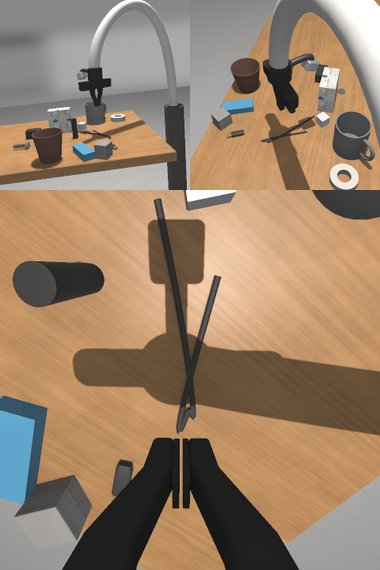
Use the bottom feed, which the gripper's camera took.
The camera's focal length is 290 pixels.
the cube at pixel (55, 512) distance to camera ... 8.9 inches
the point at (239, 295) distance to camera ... 7.9 inches
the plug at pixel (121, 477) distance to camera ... 9.7 inches
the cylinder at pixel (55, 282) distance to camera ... 5.0 inches
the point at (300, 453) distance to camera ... 9.7 inches
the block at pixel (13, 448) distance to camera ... 8.9 inches
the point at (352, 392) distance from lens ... 8.9 inches
